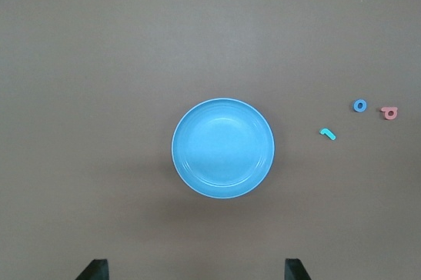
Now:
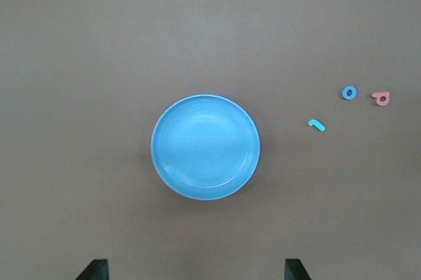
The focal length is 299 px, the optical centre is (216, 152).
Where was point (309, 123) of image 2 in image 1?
[321, 132]
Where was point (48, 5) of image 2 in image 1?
[85, 5]
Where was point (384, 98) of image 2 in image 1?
[392, 112]
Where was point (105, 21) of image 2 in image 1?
[138, 24]
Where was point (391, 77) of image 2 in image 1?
[399, 93]
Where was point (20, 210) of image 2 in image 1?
[38, 198]
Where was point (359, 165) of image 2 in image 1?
[366, 174]
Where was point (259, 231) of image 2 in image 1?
[267, 232]
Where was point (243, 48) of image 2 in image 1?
[264, 58]
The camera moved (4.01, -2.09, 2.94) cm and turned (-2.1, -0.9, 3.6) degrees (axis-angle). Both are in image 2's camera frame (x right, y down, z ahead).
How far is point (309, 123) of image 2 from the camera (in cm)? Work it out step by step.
In image 1: (321, 132)
Lens distortion: small
Corrected for the turn = (321, 132) rotated by (2.1, 0.9, -3.6) degrees = (325, 114)
Parallax in x = 325 - 309 = 16 px
Pixels from centre = 325 - 216 = 109 px
Depth = (focal length * move right - pixels from centre * move ahead) / parallax = (299 * 4.01 - 109 * 2.94) / 16 = (1198.99 - 320.46) / 16 = 878.53 / 16 = 54.9 cm
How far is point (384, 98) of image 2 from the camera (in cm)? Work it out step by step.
In image 1: (392, 112)
Lens distortion: small
Corrected for the turn = (392, 112) rotated by (2.1, 0.9, -3.6) degrees = (396, 89)
Parallax in x = 396 - 384 = 12 px
Pixels from centre = 396 - 216 = 180 px
Depth = (focal length * move right - pixels from centre * move ahead) / parallax = (299 * 4.01 - 180 * 2.94) / 12 = (1198.99 - 529.2) / 12 = 669.79 / 12 = 55.8 cm
